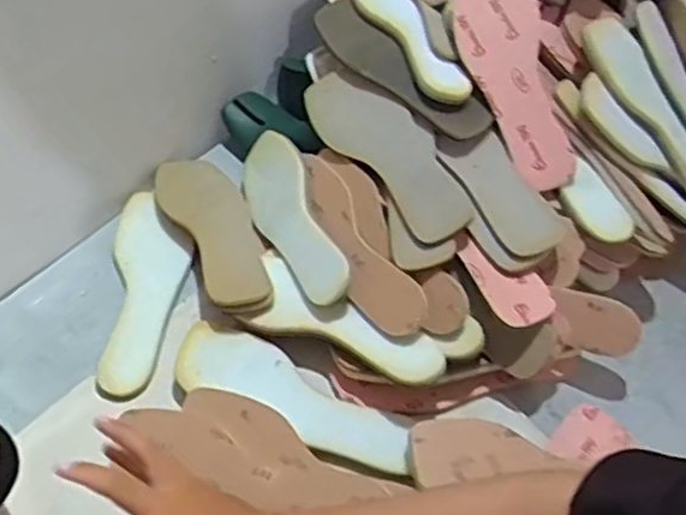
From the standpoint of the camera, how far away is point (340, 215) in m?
0.720

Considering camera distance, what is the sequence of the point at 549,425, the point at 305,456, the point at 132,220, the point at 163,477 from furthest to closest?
1. the point at 132,220
2. the point at 549,425
3. the point at 305,456
4. the point at 163,477

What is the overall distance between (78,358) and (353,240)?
11.40 inches

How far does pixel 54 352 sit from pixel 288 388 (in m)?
0.238

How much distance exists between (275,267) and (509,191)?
0.243 metres

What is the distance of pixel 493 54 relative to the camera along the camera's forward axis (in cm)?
70.1

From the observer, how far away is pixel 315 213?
2.399 feet

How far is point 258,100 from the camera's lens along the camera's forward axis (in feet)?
2.883

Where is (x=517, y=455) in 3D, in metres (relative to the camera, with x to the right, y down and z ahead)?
(0.145, 0.164, 0.623)

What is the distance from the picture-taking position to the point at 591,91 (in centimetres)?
70.7

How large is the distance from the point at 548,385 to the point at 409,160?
255 millimetres

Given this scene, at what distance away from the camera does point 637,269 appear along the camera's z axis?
77.3 cm

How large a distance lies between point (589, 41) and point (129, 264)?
52.7 centimetres

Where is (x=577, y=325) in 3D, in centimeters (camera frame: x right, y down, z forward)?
(21.0, 6.1, 66.3)

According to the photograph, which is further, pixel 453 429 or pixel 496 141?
pixel 496 141

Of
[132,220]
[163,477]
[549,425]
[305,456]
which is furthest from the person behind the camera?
[132,220]

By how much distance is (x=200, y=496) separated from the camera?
0.485 metres

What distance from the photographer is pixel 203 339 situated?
684mm

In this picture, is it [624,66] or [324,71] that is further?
[324,71]

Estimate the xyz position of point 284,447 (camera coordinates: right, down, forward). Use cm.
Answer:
(-5.1, 16.1, 63.1)

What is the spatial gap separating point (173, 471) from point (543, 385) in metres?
0.377

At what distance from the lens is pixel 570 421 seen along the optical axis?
678 millimetres

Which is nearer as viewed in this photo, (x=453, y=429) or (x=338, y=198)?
(x=453, y=429)
